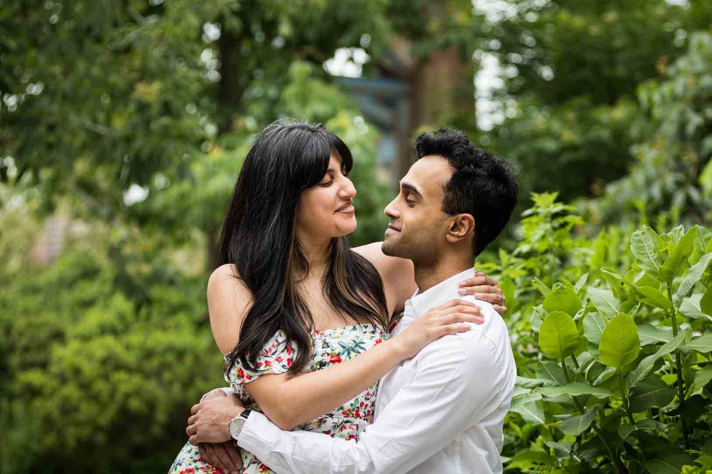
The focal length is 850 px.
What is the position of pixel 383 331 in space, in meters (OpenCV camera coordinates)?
(0.08, 0.28, 2.51)

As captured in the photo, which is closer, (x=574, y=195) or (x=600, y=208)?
(x=600, y=208)

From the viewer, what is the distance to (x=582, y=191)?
369 inches

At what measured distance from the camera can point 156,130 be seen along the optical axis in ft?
18.0

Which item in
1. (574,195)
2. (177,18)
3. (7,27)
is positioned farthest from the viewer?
(574,195)

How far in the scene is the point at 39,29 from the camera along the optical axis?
497 cm

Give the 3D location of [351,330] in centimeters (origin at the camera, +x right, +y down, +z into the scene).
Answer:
(-1, 27, 241)

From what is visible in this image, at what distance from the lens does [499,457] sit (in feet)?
7.69

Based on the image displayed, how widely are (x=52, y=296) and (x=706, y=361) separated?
9.57 m

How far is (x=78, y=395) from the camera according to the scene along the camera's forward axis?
24.8ft

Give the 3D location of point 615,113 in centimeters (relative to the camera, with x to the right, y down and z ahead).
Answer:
(263, -125, 851)

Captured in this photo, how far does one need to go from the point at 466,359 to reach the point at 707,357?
664 mm

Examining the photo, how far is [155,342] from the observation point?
26.2 ft

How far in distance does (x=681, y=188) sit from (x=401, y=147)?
5986 mm

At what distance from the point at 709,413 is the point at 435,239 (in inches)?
33.3

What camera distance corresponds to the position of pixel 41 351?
866 cm

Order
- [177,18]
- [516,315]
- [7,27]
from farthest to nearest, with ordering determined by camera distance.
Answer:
1. [177,18]
2. [7,27]
3. [516,315]

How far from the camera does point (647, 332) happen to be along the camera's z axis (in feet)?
6.96

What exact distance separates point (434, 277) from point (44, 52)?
11.1ft

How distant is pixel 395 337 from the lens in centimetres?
219

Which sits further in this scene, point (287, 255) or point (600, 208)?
point (600, 208)

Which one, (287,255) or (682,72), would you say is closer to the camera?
(287,255)

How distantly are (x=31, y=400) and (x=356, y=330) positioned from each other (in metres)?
6.89
